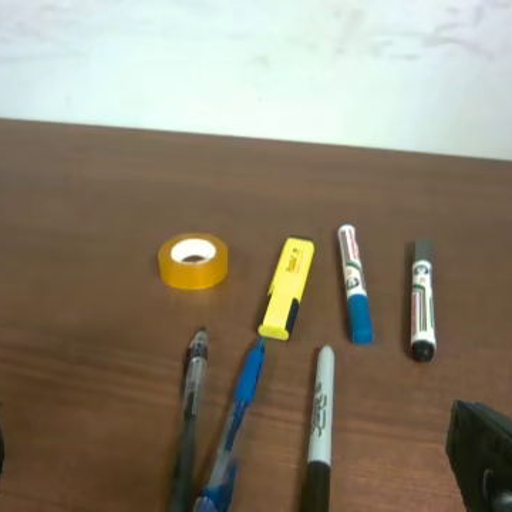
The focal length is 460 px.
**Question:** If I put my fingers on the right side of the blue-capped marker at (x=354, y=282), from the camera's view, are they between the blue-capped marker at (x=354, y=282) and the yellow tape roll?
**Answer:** No

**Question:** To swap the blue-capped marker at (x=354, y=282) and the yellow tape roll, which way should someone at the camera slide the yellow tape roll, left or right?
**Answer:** Right

